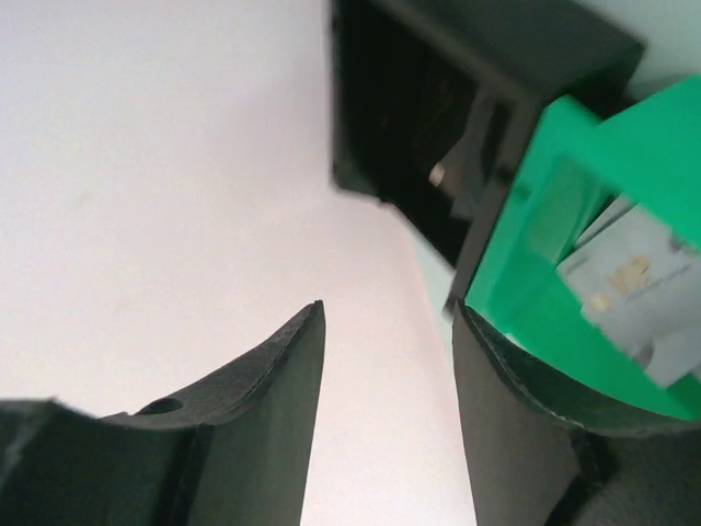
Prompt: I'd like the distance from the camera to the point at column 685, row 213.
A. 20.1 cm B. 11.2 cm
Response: B

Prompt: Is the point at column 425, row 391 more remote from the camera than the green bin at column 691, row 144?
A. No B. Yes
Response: B

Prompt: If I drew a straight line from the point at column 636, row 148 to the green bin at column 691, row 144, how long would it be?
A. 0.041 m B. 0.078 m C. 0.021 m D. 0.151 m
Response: C

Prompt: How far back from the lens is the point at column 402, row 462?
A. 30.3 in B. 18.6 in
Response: B

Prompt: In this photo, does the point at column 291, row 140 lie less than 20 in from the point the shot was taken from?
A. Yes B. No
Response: A

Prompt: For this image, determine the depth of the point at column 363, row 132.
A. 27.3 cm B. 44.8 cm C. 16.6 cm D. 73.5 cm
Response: A

